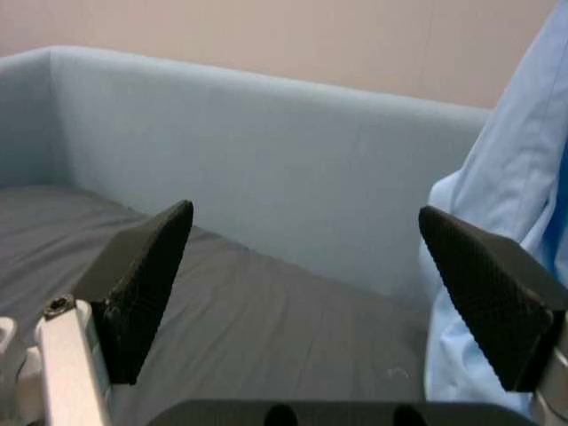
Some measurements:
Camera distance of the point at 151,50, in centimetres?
89.5 centimetres.
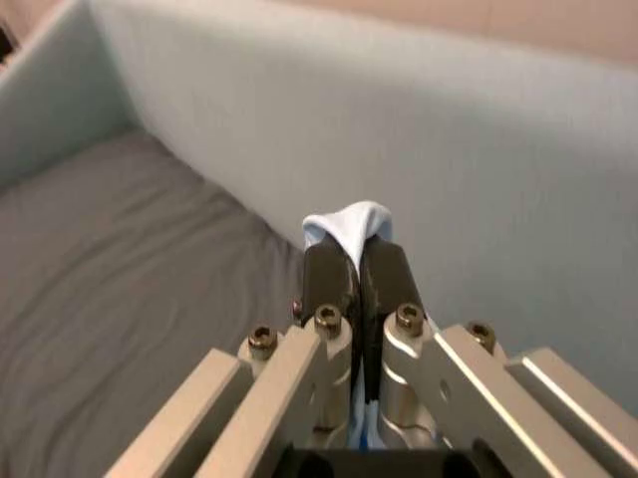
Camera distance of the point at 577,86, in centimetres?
37.0 centimetres.
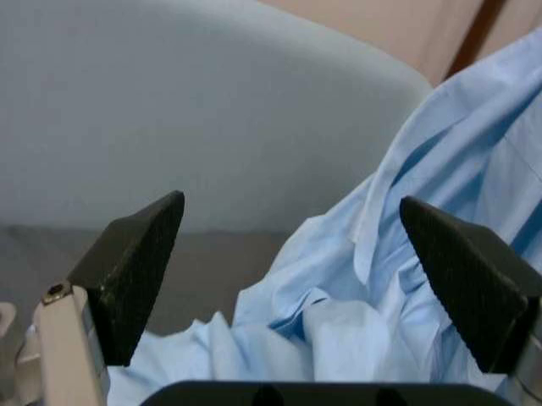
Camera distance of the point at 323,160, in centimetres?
66.3 centimetres.
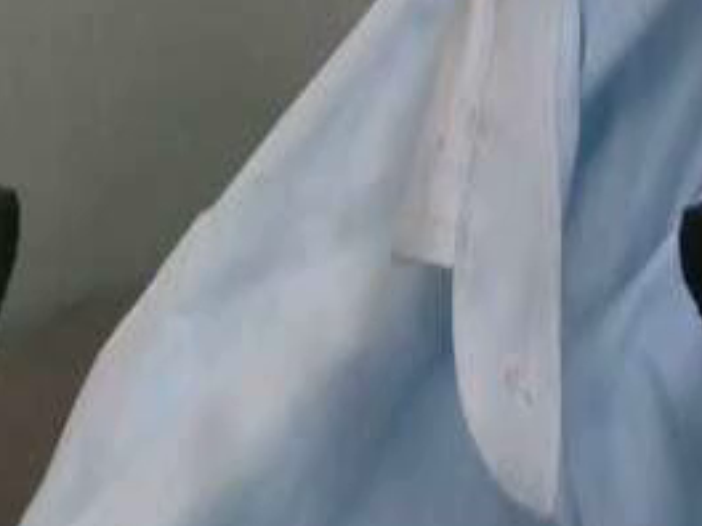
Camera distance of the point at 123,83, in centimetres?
48.9 centimetres.
